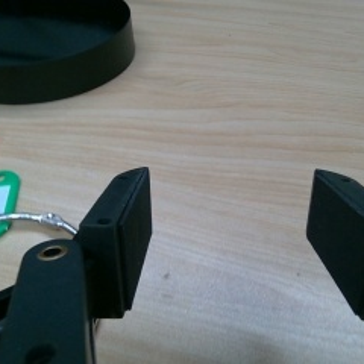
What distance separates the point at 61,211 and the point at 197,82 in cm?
14.3

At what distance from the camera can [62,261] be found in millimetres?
65

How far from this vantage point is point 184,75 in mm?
261

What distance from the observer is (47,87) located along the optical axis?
232mm

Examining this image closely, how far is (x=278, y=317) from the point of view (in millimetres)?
128

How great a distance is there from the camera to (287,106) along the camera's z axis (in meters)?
0.227

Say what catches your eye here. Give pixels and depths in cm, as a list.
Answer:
- black oval tray (3, 76): 22.4 cm

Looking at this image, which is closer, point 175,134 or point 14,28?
point 175,134

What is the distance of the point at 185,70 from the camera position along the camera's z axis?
0.874ft

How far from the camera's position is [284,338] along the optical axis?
0.404 ft

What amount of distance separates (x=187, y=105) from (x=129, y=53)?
0.253 ft

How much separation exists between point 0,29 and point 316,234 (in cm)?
35.2

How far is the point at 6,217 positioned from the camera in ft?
0.533

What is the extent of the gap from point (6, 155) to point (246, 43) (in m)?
0.221

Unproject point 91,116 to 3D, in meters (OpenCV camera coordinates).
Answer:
(-0.061, -0.045, 0.227)

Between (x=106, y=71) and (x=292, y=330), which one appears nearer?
(x=292, y=330)

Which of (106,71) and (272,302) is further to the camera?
(106,71)

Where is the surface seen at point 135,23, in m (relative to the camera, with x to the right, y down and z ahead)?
(-0.046, -0.160, 0.335)
